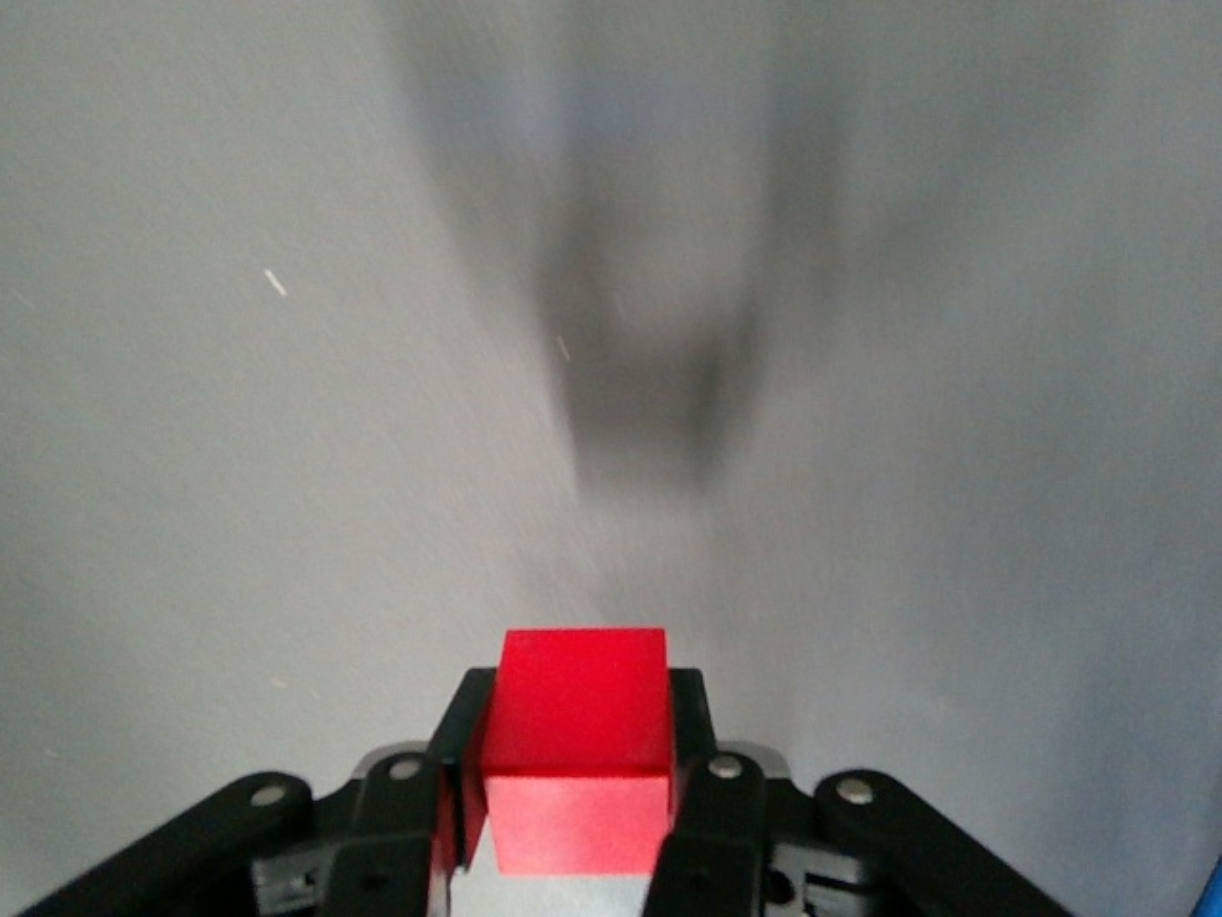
Tell me how wide the red cube is. Answer in mm. Reply in plain English. I'd put it at 33 mm.
Along the viewing direction, how far away is the red cube? Answer in mm. Reply in plain English. Its depth is about 132 mm.
